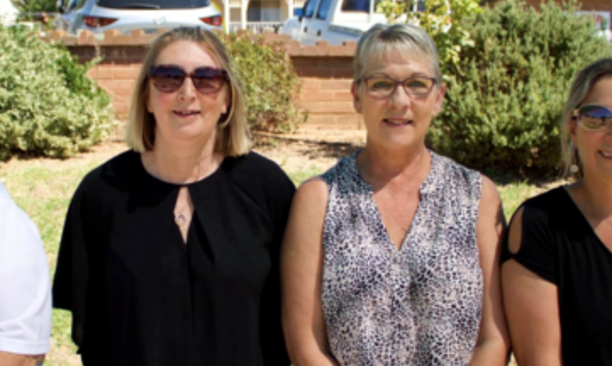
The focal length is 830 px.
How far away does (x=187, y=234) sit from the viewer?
2.67 m

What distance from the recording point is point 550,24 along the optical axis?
713cm

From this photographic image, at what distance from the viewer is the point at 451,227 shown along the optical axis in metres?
2.60

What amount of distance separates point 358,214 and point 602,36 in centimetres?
569

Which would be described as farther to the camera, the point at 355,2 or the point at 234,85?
the point at 355,2

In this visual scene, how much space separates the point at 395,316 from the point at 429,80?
2.42 ft

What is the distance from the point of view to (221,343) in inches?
103

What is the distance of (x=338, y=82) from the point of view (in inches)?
365

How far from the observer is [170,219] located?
268cm

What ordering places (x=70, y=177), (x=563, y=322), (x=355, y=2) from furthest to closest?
(x=355, y=2)
(x=70, y=177)
(x=563, y=322)

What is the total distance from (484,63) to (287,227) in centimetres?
496

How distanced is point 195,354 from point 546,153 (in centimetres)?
510

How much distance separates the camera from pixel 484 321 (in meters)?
2.63

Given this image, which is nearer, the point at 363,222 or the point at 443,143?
the point at 363,222

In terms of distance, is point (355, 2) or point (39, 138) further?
point (355, 2)

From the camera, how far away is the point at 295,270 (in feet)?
8.51

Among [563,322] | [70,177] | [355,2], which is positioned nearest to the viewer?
[563,322]

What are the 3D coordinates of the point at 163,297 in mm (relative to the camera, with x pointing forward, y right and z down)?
(2600, -450, 361)

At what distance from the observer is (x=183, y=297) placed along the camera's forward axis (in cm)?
261

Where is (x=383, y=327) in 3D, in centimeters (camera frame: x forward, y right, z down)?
(253, 24, 44)

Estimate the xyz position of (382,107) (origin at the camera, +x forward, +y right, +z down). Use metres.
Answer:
(2.62, 0.24, -0.23)

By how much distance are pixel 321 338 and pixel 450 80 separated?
4861 mm

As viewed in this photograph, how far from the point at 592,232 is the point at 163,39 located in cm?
151
